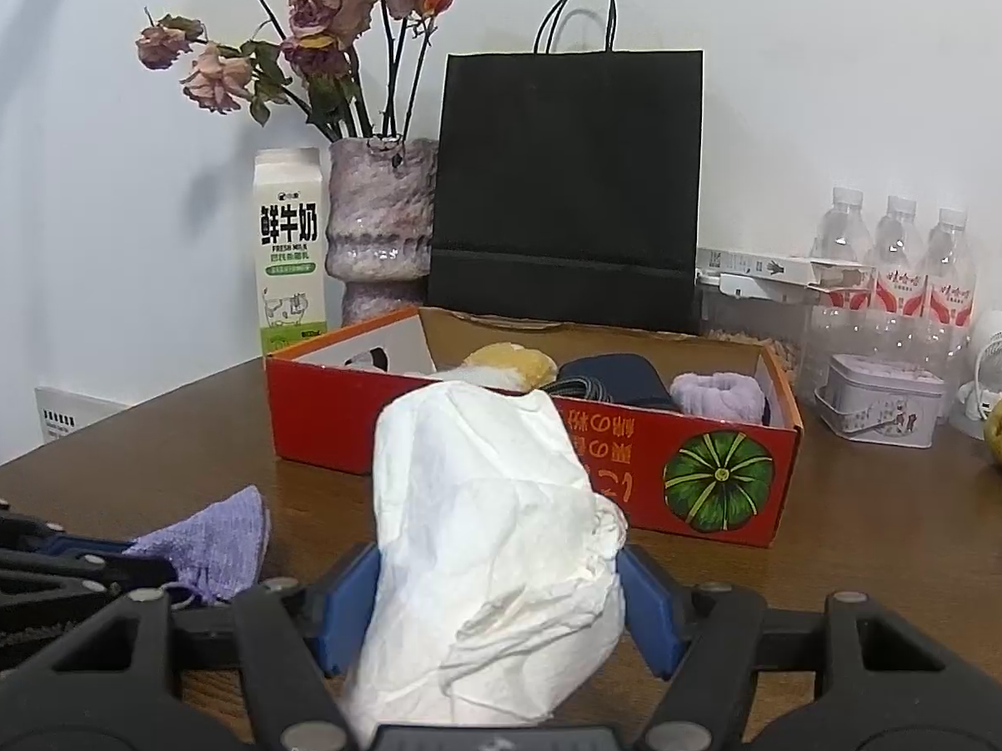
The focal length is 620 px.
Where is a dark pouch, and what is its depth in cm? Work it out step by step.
Position in the image: (615, 375)
Edges: (558, 371), (664, 384)
Size in pixels = √((664 - 558)² + (384 - 371)²) = 107 px
Actual size ≈ 7.4 cm
Depth = focal length × actual size / size in pixels = 620 × 7.4 / 107 = 42.9 cm
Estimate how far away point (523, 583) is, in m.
0.127
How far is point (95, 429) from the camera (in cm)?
44.7
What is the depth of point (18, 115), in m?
0.884
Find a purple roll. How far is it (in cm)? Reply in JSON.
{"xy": [715, 393], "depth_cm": 38.4}
